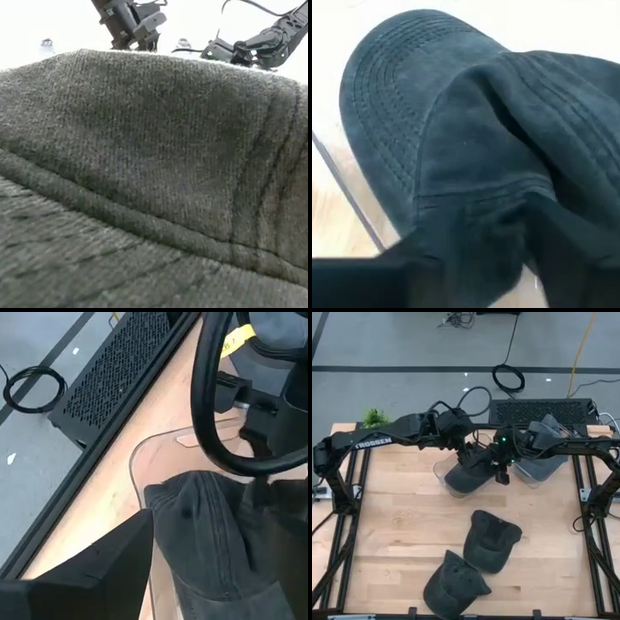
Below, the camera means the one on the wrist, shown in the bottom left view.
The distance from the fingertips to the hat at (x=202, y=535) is 5.9 inches.
